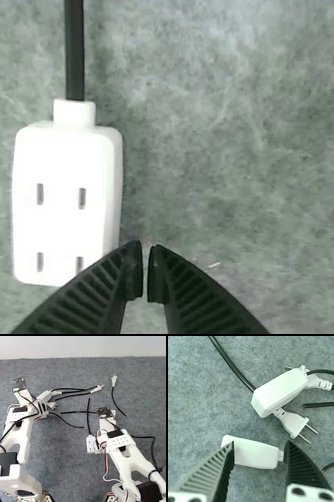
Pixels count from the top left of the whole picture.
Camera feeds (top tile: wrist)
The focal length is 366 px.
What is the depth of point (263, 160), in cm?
12.1
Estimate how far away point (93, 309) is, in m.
0.095
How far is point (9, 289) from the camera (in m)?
0.137
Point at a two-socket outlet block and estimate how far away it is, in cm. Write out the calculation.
Pixel: (67, 213)
Edge pixels: (11, 192), (121, 192)
Apparent span = 121 - 11 = 110 px
True span ~ 3.1 cm
Distance = focal length * true span / apparent span = 366 * 3.1 / 110 = 10.3 cm
